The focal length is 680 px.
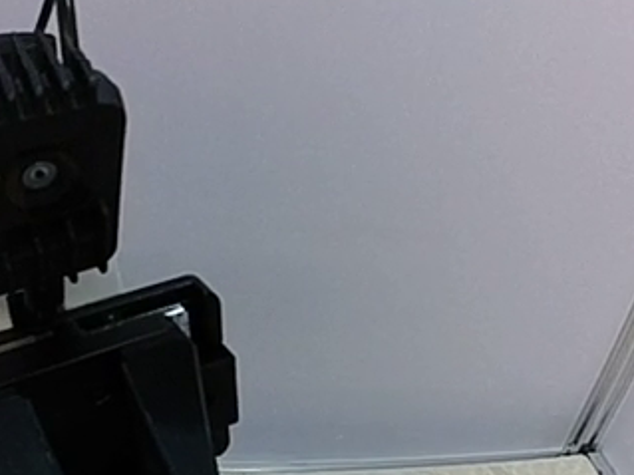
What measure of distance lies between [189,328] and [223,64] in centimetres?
38.5

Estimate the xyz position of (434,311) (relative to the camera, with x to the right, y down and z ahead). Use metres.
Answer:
(0.123, 0.076, 0.699)

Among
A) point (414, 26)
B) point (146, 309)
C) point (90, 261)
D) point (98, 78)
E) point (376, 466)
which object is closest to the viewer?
point (98, 78)

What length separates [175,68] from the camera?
53.4cm

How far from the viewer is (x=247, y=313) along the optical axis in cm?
65.4

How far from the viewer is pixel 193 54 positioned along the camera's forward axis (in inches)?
20.93

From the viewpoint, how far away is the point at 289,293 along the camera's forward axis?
0.654 meters

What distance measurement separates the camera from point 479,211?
655 millimetres

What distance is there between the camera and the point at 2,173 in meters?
0.119

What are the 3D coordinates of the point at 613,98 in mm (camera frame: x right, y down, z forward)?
(291, -144, 623)

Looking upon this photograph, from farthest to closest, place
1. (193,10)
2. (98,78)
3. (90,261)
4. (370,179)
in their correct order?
(370,179) > (193,10) > (90,261) > (98,78)

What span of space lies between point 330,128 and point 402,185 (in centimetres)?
9.1

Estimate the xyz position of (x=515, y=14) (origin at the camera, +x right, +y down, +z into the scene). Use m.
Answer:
(0.173, -0.201, 0.566)

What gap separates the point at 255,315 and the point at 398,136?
0.219 m

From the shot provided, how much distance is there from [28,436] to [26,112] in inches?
2.87

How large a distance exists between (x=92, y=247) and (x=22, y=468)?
51mm

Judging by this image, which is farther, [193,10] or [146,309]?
[193,10]

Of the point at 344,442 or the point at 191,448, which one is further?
the point at 344,442

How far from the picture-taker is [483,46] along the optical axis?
57.6 cm

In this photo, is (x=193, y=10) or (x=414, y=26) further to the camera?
(x=414, y=26)

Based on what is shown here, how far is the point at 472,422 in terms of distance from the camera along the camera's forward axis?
0.791 metres

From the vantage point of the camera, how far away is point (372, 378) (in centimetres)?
72.6

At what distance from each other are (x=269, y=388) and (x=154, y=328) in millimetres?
546
